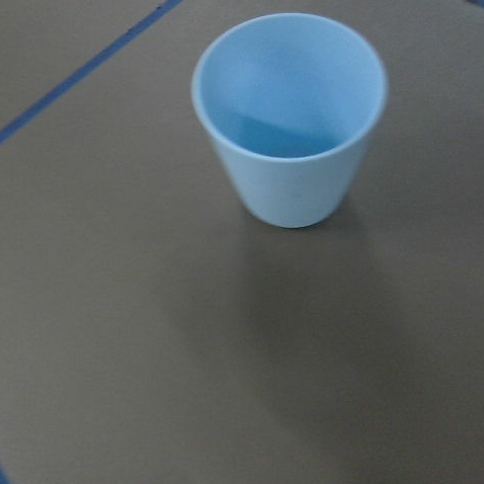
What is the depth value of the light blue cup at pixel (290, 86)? roughly 24 centimeters
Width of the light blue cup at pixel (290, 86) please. roughly 8 centimeters
